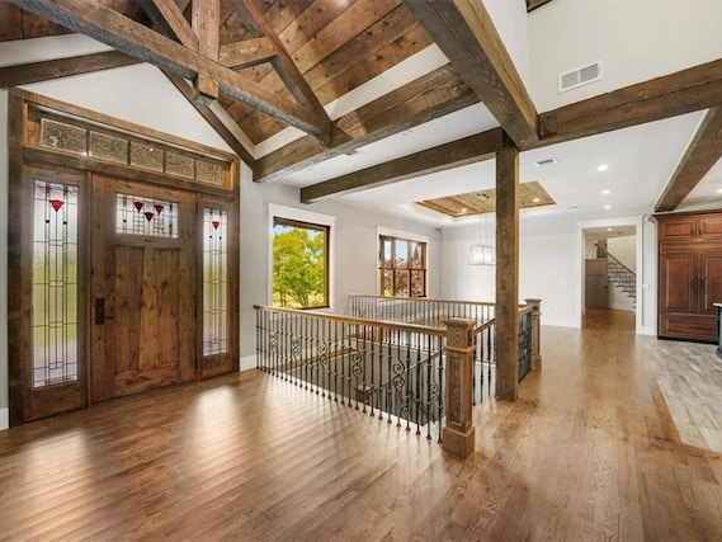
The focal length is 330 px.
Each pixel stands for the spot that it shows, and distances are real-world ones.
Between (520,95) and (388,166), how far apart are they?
2.02 metres

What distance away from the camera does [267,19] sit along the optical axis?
3.16 m

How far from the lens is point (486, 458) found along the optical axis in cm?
251

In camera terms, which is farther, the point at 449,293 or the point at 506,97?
the point at 449,293

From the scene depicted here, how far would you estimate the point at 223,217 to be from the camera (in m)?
4.40

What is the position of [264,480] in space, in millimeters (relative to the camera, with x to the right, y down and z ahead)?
(-657, 1412, 2167)

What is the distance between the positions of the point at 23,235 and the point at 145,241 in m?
1.00

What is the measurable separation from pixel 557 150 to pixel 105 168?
5100 mm

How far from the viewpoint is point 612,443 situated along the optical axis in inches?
108

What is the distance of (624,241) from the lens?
43.0ft

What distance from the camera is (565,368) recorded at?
4822 mm

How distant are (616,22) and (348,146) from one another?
8.20ft

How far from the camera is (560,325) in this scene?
27.6 feet

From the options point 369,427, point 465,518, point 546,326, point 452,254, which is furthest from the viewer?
point 452,254

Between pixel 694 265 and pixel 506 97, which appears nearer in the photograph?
pixel 506 97

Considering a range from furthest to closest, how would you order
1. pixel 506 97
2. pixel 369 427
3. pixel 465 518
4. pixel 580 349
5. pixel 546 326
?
pixel 546 326
pixel 580 349
pixel 369 427
pixel 506 97
pixel 465 518

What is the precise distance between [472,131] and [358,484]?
3.54 metres

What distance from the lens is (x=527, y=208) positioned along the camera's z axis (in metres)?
8.19

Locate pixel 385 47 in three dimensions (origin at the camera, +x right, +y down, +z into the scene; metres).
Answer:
(0.21, -2.02, 2.97)

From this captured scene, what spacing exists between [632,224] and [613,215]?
410 millimetres

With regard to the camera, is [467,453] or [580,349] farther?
[580,349]

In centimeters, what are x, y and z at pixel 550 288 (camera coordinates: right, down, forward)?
(477, 45, 859)

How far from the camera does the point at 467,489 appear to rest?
213 cm
